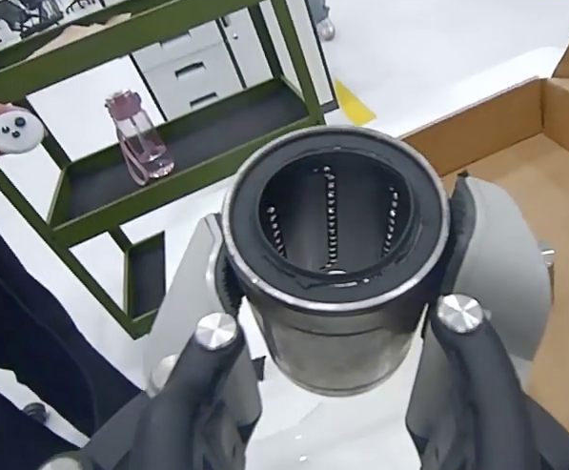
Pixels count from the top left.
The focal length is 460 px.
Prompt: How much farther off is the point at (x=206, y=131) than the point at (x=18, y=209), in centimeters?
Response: 26.6 cm

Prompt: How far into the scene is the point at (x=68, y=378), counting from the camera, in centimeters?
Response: 84.4 cm

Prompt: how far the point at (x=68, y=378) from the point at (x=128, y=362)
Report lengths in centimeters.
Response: 55.3 cm

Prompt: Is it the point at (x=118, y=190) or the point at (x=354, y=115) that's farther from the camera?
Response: The point at (x=354, y=115)

